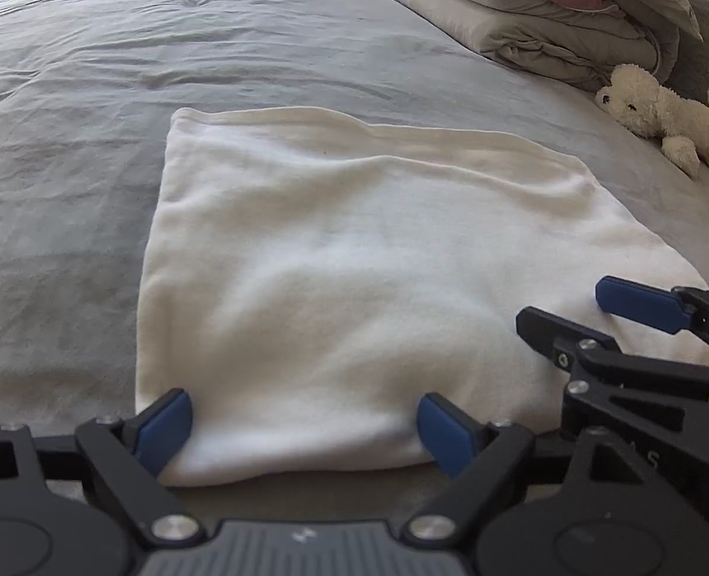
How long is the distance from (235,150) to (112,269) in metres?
0.10

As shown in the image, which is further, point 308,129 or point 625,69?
point 625,69

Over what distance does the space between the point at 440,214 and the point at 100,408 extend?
0.654ft

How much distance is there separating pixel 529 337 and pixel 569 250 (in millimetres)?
108

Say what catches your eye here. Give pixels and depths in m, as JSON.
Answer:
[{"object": "grey bedsheet", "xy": [14, 146], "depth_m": 0.229}, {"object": "white folded garment", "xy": [338, 281], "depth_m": 0.184}]

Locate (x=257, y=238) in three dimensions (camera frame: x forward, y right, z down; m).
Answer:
(0.194, -0.043, -0.022)

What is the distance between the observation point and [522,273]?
228 millimetres

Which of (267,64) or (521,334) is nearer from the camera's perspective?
(521,334)

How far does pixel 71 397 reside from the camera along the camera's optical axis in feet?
0.44

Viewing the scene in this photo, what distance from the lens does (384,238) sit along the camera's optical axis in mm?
218

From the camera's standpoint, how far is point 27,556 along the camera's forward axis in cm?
4.1

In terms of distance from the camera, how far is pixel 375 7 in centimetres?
76.4

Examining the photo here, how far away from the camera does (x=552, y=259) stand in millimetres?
245

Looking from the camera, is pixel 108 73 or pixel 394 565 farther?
pixel 108 73

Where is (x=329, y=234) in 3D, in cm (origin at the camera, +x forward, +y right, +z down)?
(21.0, -1.2, -2.6)

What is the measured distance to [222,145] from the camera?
0.23 m

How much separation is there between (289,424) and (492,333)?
0.09 m

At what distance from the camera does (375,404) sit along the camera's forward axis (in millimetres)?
157
